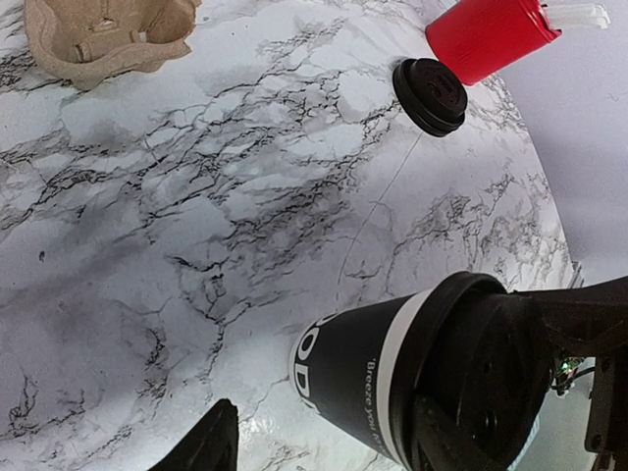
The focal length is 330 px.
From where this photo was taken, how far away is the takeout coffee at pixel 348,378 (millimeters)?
119mm
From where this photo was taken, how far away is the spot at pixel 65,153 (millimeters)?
142mm
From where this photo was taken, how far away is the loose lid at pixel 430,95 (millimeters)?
281mm
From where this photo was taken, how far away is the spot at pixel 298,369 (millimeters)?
161mm
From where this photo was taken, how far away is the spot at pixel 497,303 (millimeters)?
99mm
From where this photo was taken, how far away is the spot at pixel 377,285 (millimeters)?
235mm
